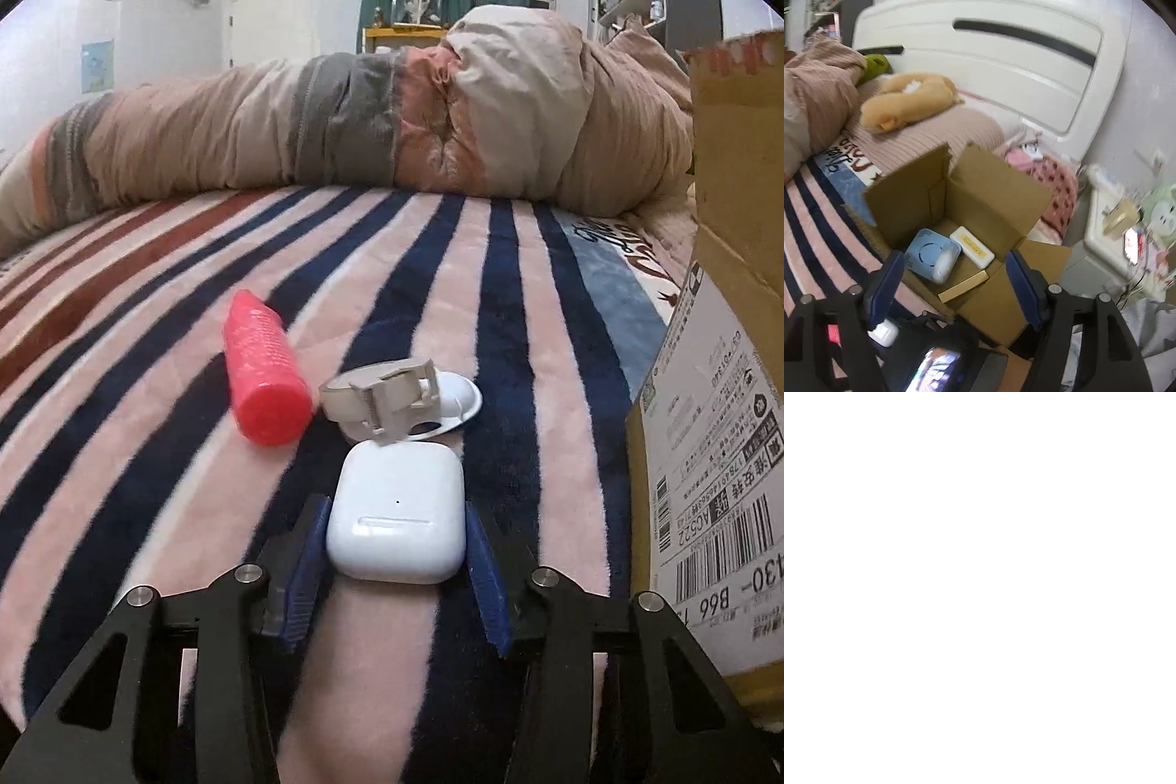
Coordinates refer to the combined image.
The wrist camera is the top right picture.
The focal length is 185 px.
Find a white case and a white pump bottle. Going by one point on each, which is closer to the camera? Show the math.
White case: at (972, 246), depth ≈ 31.5 cm
White pump bottle: at (944, 265), depth ≈ 28.0 cm
Comparison: 28.0 < 31.5
Closer to the camera: white pump bottle
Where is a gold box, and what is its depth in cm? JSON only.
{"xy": [963, 285], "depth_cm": 27.6}
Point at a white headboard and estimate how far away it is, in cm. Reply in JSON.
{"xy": [986, 54], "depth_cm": 48.9}
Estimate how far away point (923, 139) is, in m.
0.40
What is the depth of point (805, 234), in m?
0.31
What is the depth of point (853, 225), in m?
0.35
